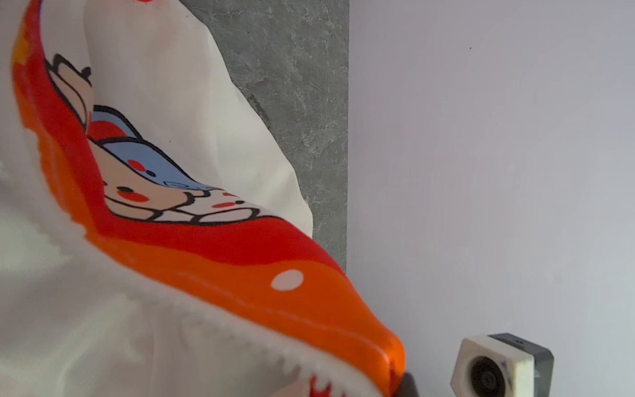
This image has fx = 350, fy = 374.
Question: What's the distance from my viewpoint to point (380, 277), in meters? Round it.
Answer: 0.61

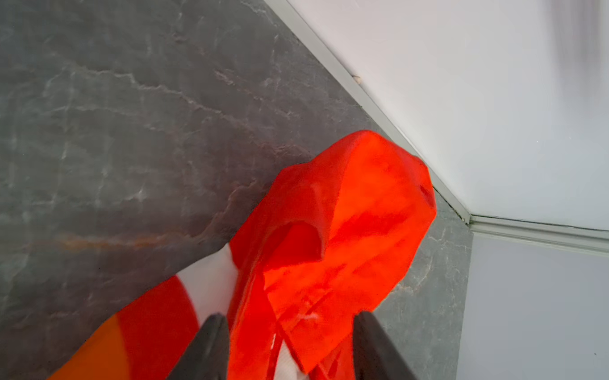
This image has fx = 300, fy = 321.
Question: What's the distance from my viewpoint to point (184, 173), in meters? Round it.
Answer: 0.19

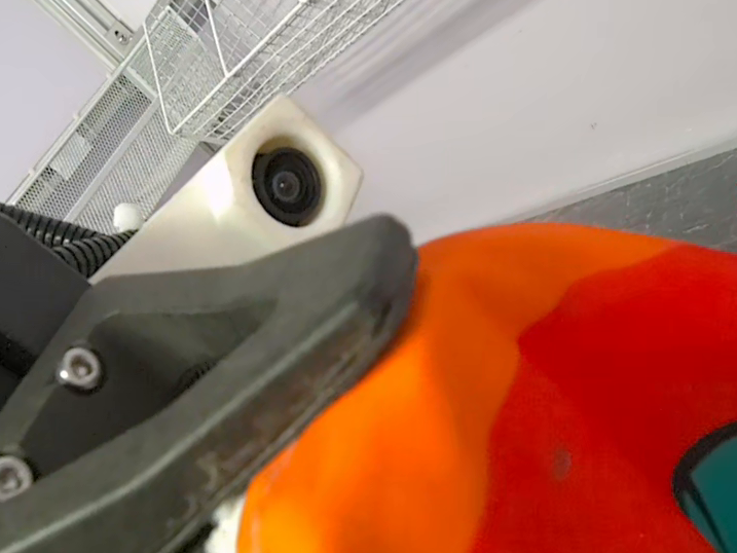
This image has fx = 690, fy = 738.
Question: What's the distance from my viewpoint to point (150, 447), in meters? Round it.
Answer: 0.08

